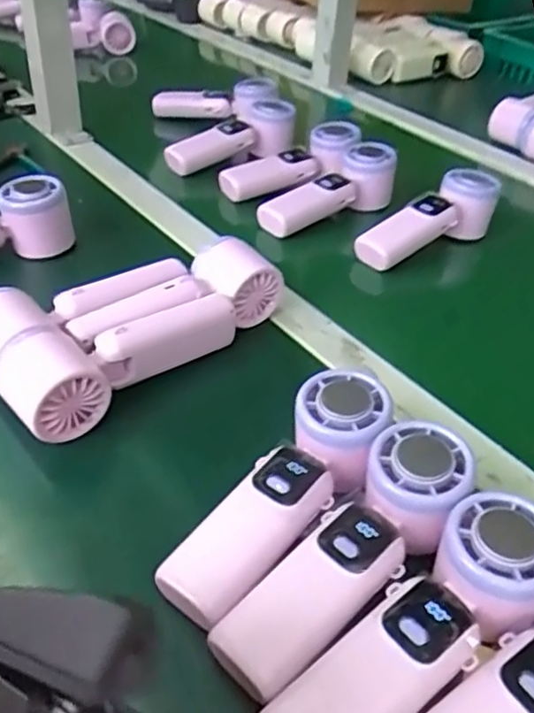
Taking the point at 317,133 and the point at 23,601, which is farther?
the point at 317,133

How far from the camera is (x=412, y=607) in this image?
0.30 meters

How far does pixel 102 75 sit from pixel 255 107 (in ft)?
1.41

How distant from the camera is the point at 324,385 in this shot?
393mm

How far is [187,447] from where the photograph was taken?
0.48 metres

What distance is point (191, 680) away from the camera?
0.30m

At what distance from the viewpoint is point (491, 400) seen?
2.533 ft

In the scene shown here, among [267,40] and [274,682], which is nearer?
[274,682]

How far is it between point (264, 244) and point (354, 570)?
411 mm

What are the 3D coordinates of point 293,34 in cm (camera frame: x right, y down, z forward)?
(4.5, -53.5, 110.7)

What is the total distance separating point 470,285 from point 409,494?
1.352ft

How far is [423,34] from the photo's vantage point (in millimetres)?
1142

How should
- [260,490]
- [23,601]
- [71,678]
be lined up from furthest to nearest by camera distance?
[260,490] → [23,601] → [71,678]

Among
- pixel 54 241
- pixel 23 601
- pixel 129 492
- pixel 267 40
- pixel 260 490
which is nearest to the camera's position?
pixel 23 601

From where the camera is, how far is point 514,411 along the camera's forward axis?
0.78m

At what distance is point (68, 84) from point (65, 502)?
1.794ft

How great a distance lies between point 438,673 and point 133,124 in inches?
44.37

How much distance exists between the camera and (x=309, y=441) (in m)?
0.38

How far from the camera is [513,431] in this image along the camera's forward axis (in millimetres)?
789

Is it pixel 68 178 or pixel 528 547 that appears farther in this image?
pixel 68 178

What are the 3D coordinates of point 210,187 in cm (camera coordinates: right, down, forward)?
(-6.6, -19.8, 77.8)

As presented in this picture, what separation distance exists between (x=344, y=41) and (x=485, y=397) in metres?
0.56

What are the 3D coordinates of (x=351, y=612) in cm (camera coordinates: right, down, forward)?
(4.0, 12.1, 31.1)
